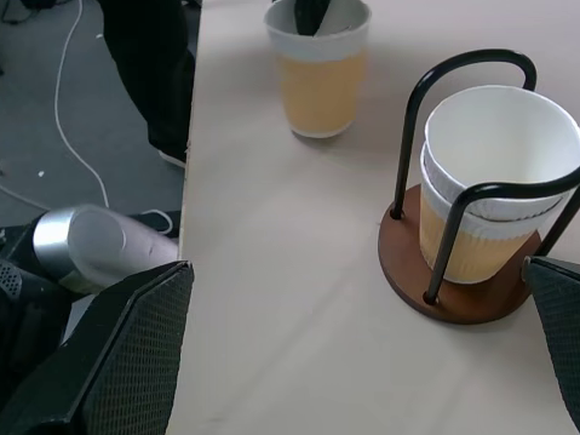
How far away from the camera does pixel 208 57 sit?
449 mm

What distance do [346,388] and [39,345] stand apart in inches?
10.62

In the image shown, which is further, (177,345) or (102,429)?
(177,345)

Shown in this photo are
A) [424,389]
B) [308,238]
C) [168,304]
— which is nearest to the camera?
[168,304]

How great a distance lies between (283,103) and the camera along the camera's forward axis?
374mm

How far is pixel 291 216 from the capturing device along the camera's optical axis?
1.133ft

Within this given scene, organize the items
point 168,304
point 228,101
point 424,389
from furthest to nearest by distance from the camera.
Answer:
point 228,101
point 424,389
point 168,304

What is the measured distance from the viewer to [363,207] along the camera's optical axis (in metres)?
0.343

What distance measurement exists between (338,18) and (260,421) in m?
0.272

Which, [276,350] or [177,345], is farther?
[276,350]

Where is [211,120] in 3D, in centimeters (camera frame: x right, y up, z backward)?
(-6.6, 8.2, -40.4)

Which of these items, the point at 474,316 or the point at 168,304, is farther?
the point at 474,316

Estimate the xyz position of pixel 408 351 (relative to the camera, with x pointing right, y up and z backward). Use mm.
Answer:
(71, -81, -283)

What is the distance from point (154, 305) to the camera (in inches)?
3.24

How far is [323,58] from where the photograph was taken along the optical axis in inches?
12.55

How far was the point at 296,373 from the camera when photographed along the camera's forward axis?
284 millimetres

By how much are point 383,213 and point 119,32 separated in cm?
89.8

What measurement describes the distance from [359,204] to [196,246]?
12.0 centimetres

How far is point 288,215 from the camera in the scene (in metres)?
0.346

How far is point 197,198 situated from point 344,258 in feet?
0.396

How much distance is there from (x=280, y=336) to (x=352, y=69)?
0.620ft

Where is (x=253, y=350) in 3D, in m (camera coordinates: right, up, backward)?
(-0.022, -0.082, -0.293)

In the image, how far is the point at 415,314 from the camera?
29.5cm
